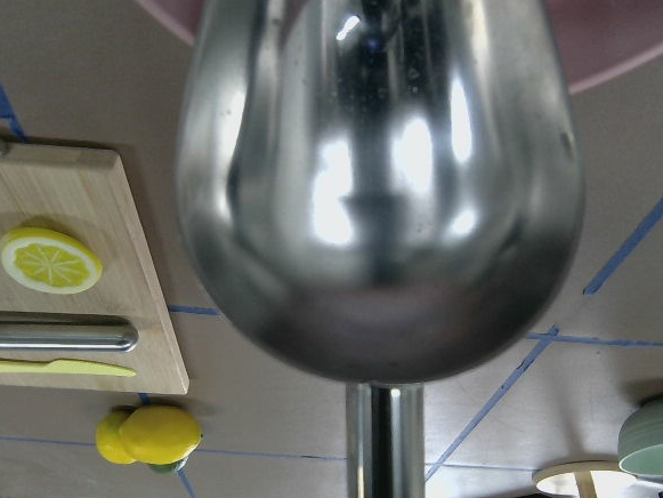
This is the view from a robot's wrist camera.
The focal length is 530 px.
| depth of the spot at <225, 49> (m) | 0.113 |
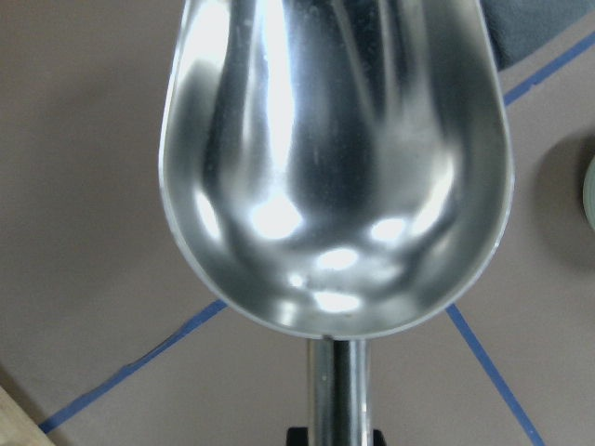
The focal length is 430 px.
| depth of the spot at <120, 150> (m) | 0.337 |
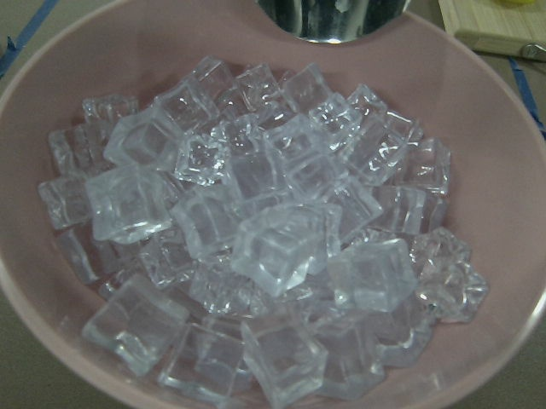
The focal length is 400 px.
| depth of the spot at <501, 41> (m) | 0.340 |
